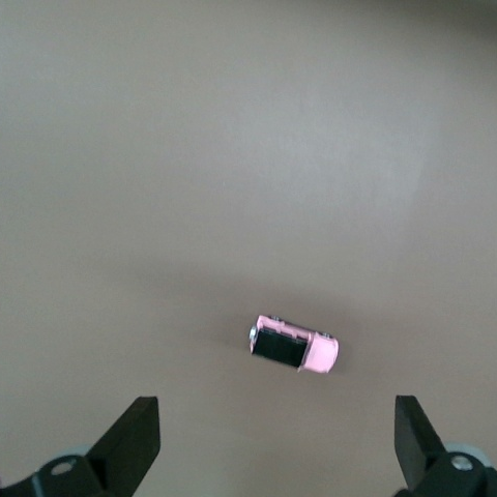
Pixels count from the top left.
### With a tolerance of 4 centimetres, is the gripper pointed at the toy car? Write 1 for yes and 0 for no.
0

### What distance along the pointing axis separates the jaws from the toy car in centimetres? A rough figure will do.
39 centimetres

